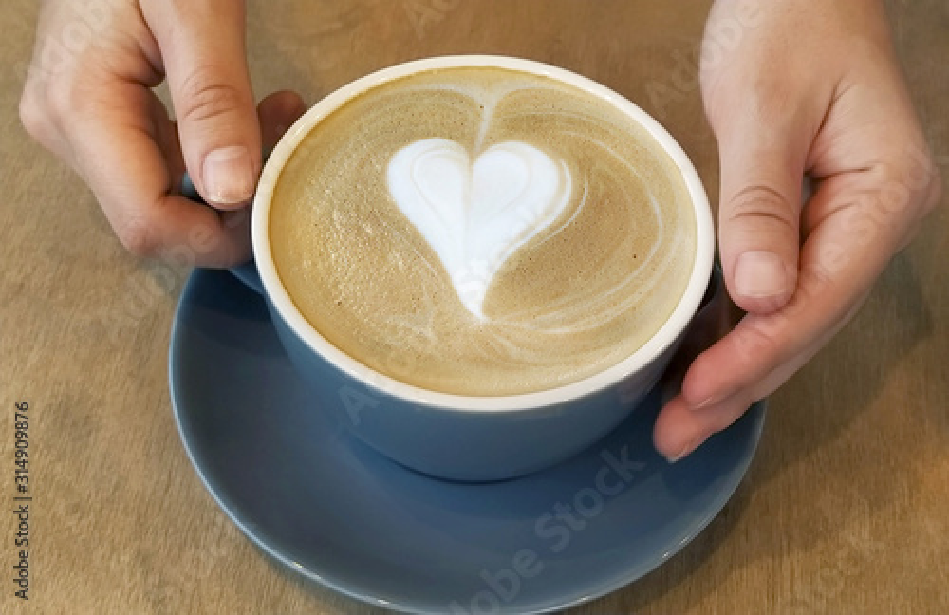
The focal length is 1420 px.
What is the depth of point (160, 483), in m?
0.37
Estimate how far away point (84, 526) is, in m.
0.36
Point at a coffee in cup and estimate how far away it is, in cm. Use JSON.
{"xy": [483, 230], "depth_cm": 34.3}
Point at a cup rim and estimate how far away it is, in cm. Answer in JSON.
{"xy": [452, 397], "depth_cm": 31.2}
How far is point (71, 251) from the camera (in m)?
0.41
